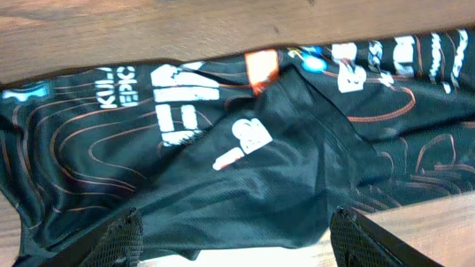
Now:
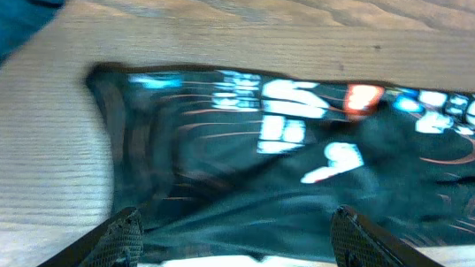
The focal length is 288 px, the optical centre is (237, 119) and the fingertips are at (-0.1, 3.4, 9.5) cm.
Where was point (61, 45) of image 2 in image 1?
out of view
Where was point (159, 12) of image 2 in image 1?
[68, 12]
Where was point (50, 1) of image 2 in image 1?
out of view
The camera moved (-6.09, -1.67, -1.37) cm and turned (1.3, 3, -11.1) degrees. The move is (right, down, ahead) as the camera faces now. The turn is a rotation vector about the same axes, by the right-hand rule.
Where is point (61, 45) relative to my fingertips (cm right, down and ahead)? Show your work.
Match in image 1: out of view, so can't triangulate
Depth by eye ≈ 22.1 cm
Right of the camera ≈ -13.6 cm
Down from the camera ≈ -5.8 cm
Offset = (right, down, depth) - fingertips = (-13.6, -5.8, 22.1) - (-0.1, 3.4, 9.5) = (-13.5, -9.2, 12.6) cm
If I closed now, would that point be between the fingertips? no
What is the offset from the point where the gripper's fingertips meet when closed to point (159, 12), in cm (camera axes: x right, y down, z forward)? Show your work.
Match in image 1: (68, 12)
Lens distortion: small
With the camera's turn undone = (68, 12) rotated by (-1.3, -3, 11.1) degrees = (73, -16)
Shift in x = 73 - 159 = -86 px
Pixels from centre = 73 - 237 = -164 px
Depth = (focal length × move right - pixels from centre × move ahead) / shift = (288 × (-6.09) - (-164) × (-1.37)) / (-86) = (-1753.92 - 224.68) / (-86) = -1978.6 / (-86) = 23.0 cm
Right of the camera = (x - centre x) × depth / focal length = (159 - 237) × 23.0 / 288 = -6.2 cm
Down from the camera = (y - centre y) × depth / focal length = (12 - 119) × 23.0 / 288 = -8.5 cm
Offset = (right, down, depth) - fingertips = (-6.2, -8.5, 23.0) - (-0.1, 3.4, 9.5) = (-6.1, -11.9, 13.5) cm
If I closed now, would that point be between the fingertips? no
